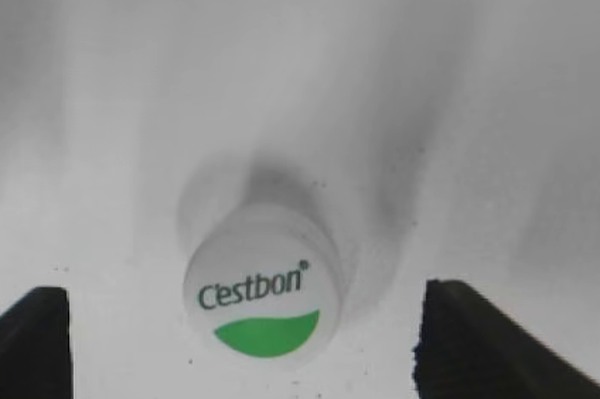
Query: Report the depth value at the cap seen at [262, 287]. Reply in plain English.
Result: Close to 0.129 metres.
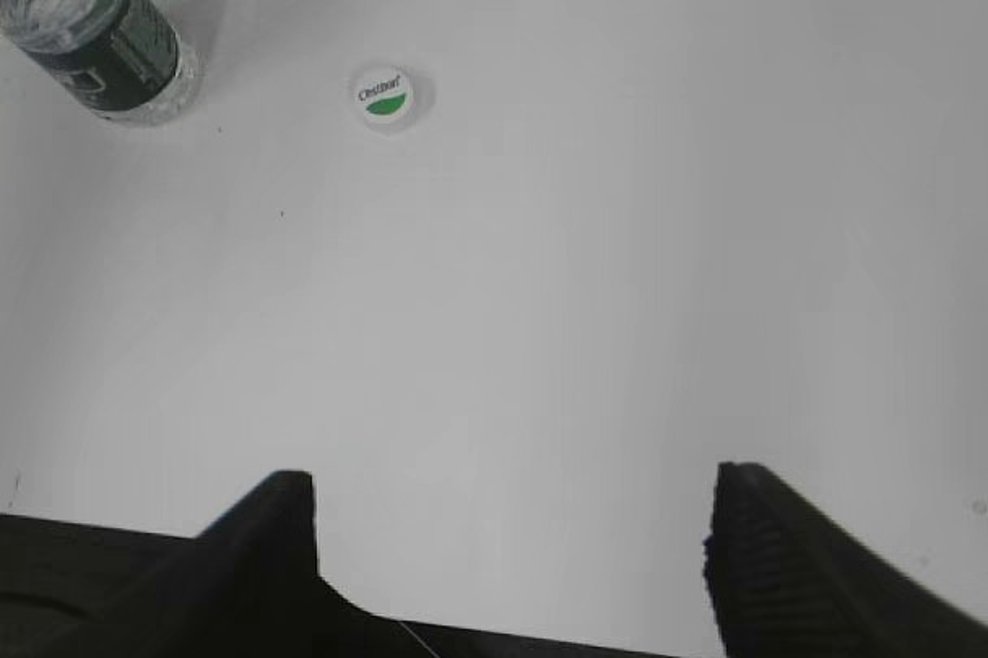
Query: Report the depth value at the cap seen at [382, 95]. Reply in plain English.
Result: Close to 0.399 metres.
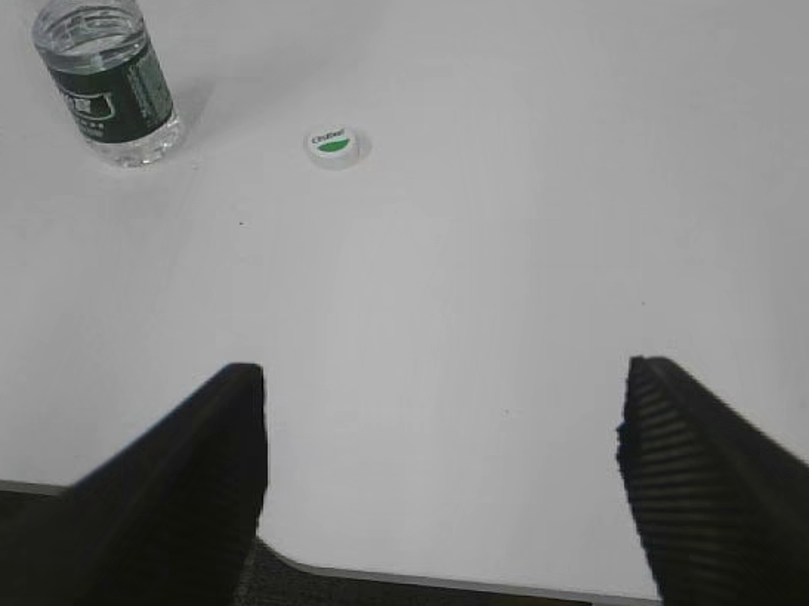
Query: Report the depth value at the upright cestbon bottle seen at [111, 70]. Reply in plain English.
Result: Close to 0.401 metres.
